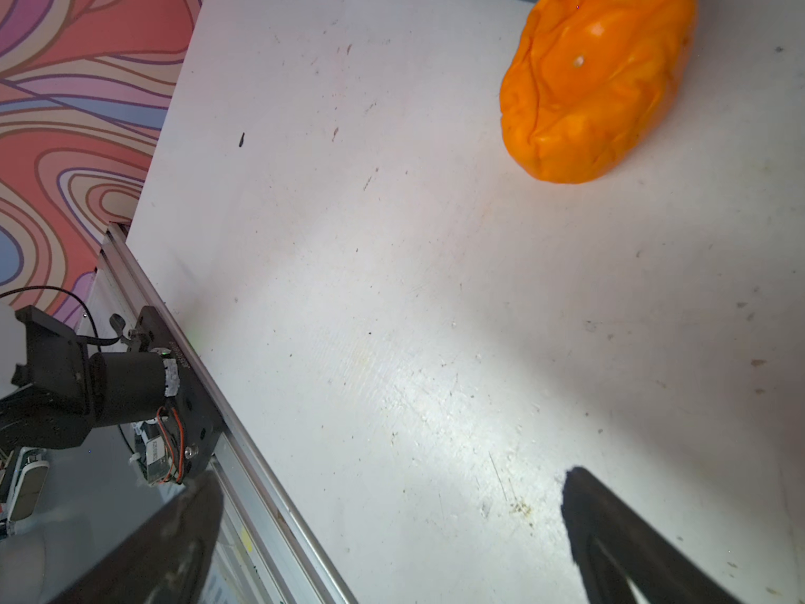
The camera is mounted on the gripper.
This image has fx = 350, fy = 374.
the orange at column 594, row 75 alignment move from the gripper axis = 7.5 cm to the right, 9.5 cm up.
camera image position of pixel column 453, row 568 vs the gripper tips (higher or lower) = Lower.
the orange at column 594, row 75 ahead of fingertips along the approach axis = 9.2 cm.
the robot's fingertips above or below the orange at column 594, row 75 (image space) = Below.
